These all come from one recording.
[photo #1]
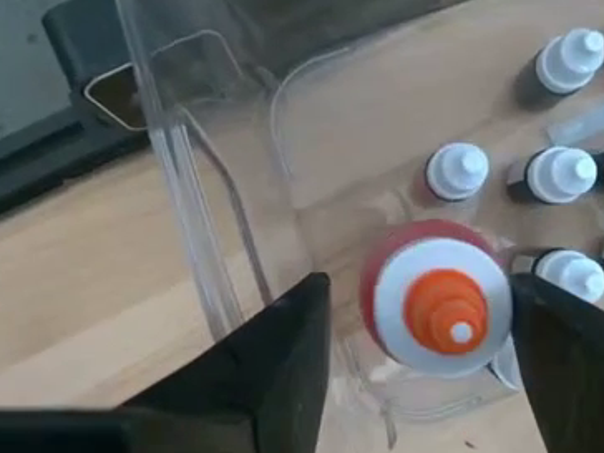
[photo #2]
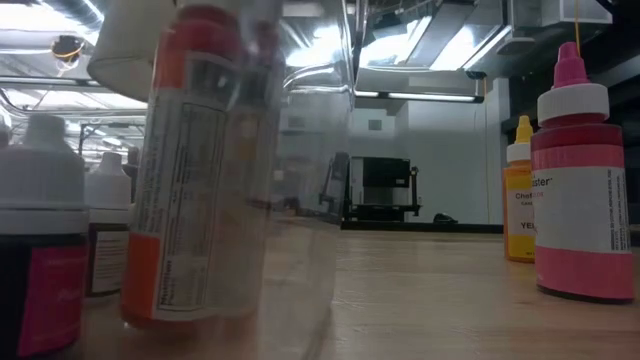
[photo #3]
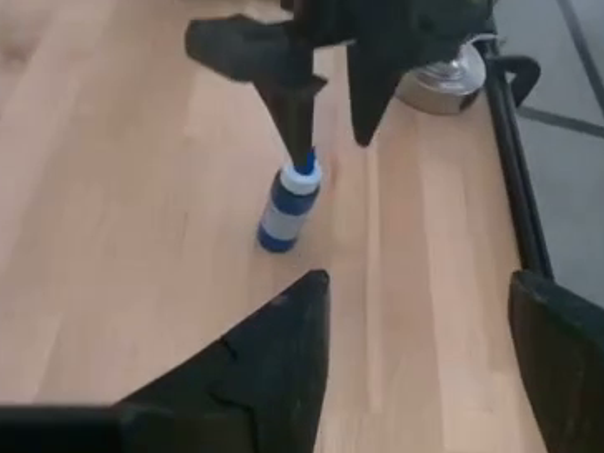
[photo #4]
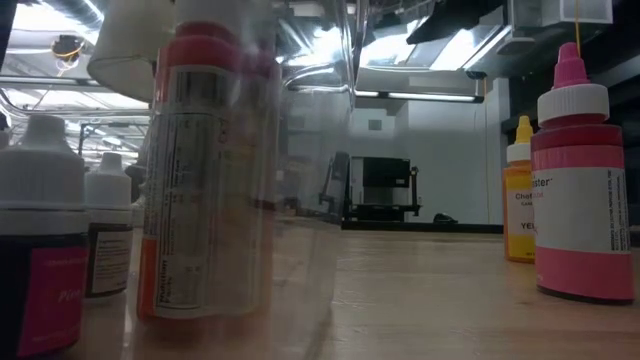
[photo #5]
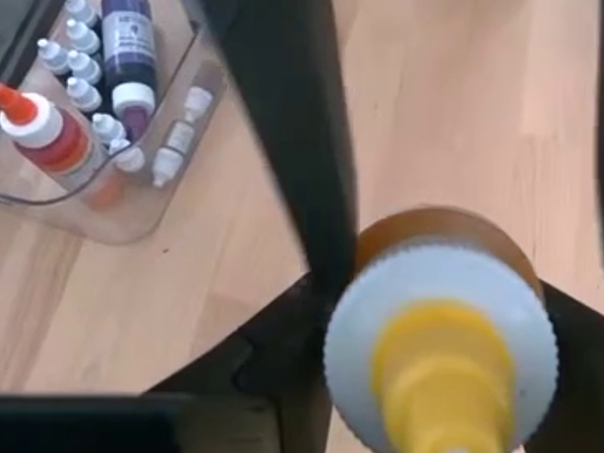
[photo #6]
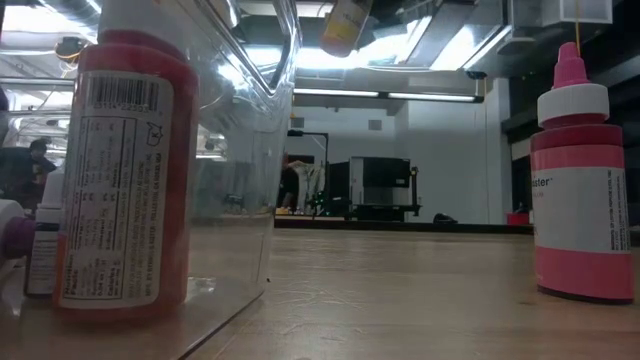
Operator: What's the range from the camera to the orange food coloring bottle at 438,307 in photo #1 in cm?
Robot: 9.3 centimeters
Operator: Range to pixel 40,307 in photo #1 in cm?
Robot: 21.2 centimeters
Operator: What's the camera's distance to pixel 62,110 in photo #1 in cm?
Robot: 20.7 centimeters
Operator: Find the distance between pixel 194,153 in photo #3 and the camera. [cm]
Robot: 48.9 centimeters
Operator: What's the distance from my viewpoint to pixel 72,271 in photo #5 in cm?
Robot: 37.5 centimeters
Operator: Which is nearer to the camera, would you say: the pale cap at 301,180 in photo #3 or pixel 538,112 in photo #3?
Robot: The pale cap at 301,180 in photo #3
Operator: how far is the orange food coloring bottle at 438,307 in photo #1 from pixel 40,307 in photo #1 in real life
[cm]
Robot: 17.0 centimeters
